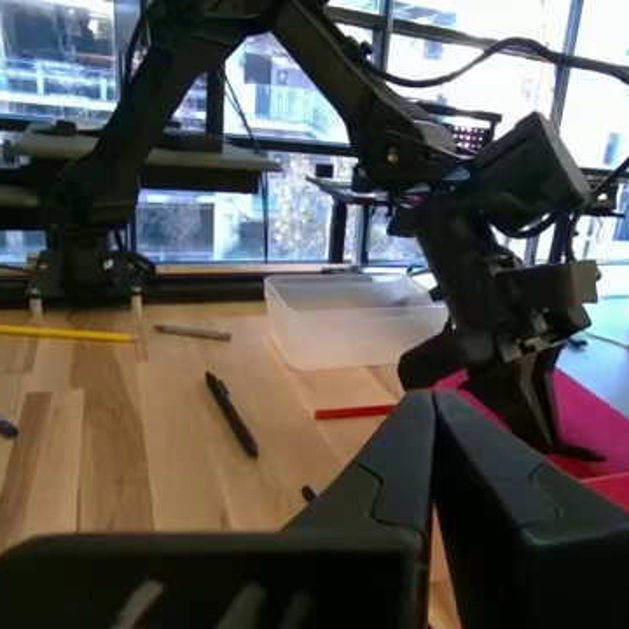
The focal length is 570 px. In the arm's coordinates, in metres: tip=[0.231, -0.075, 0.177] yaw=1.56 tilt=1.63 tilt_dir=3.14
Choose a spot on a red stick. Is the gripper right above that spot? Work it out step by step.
Red stick: at (362, 411)
Spot straight below the gripper: below the image
Offset right in the image ≈ -0.010 m
Offset up in the image ≈ 0.357 m
Image right, in the arm's axes = (cos(yaw), sin(yaw)) = (cos(1.56), sin(1.56)) = (0.011, 1.000)
Image up, in the arm's axes = (-sin(yaw), cos(yaw)) = (-1.000, 0.011)
Move = offset right × image right + offset up × image up = -0.010 × (0.011, 1.000) + 0.357 × (-1.000, 0.011) = (-0.357, -0.006) m
Goal = tip + move = (0.231, -0.075) + (-0.357, -0.006) = (-0.126, -0.081) m
Length of the move = √((-0.357)² + (-0.006)²) = 0.357 m
Lined up (within 0.02 m)? 0.357 ≥ 0.02, so no
